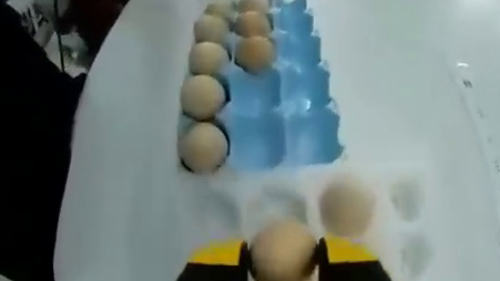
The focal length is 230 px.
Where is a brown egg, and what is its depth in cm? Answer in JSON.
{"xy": [254, 52], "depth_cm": 21.1}
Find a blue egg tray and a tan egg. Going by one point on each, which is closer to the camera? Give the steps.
Blue egg tray: pixel (278, 117), depth ≈ 19.8 cm
Tan egg: pixel (284, 248), depth ≈ 9.9 cm
Depths: 9.9 < 19.8
Answer: tan egg
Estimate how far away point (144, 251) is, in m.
0.167
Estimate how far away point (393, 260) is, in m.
0.147
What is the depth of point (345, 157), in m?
0.186
